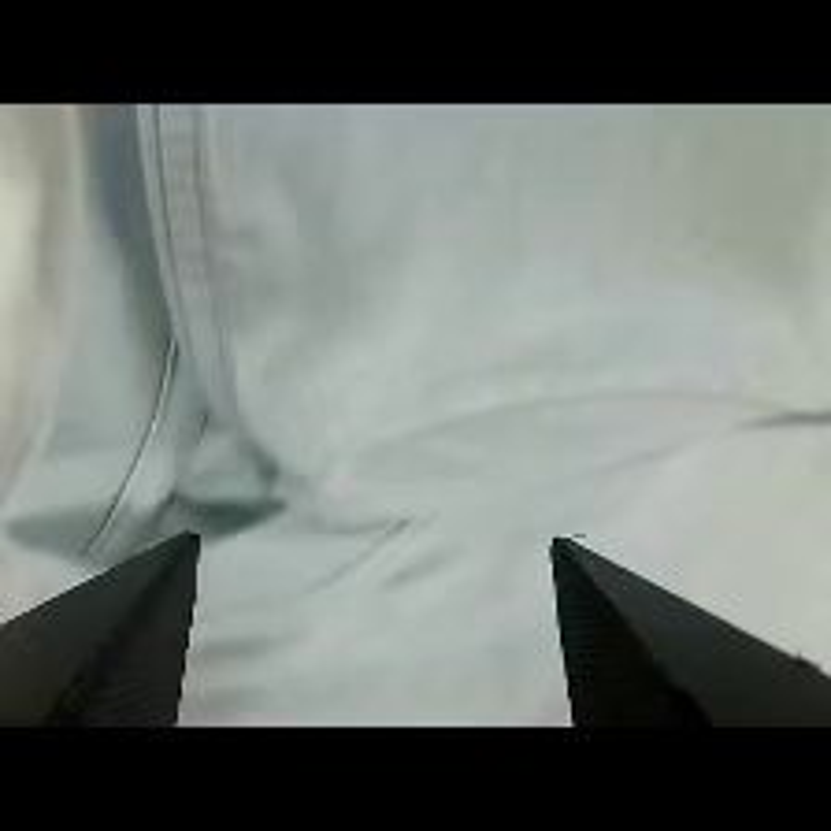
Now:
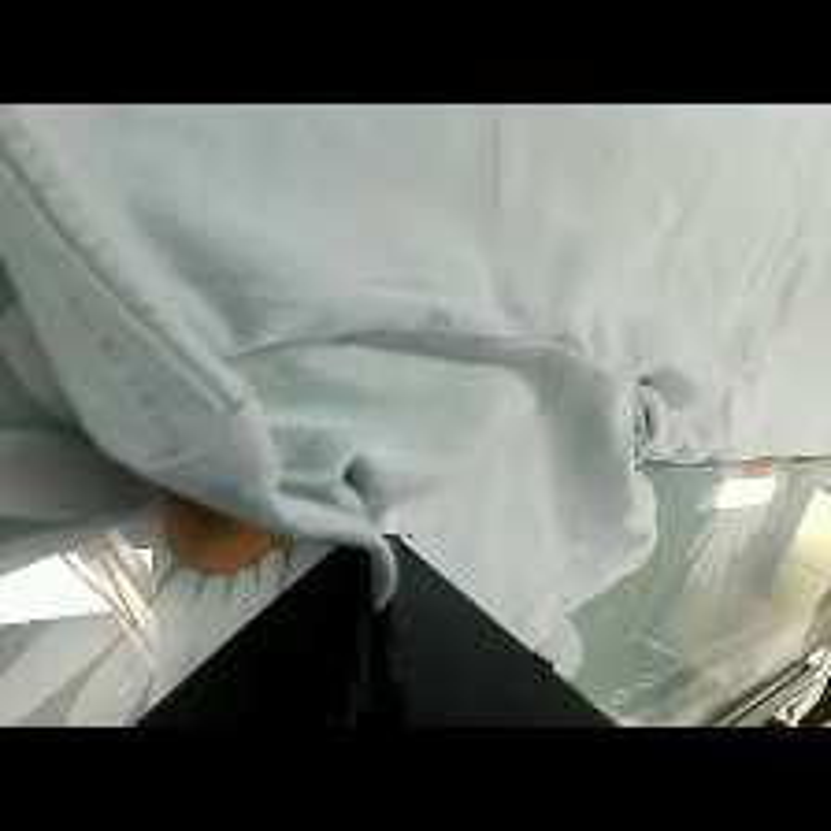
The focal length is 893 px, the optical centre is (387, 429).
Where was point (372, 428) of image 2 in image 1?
out of view
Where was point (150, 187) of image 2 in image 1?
out of view
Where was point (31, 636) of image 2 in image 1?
out of view
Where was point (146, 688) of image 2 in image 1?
out of view
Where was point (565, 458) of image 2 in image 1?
out of view
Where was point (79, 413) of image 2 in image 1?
out of view
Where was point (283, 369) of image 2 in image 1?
out of view
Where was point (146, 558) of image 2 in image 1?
out of view
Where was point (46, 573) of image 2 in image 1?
out of view
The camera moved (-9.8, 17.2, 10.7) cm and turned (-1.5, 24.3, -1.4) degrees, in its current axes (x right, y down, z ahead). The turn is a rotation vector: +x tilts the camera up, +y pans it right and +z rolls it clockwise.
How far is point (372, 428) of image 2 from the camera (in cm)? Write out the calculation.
Match in image 1: out of view, so can't triangulate
Depth by eye ~ 18.7 cm
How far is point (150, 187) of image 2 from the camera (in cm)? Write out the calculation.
Match in image 1: out of view, so can't triangulate
Depth by eye ~ 13.1 cm
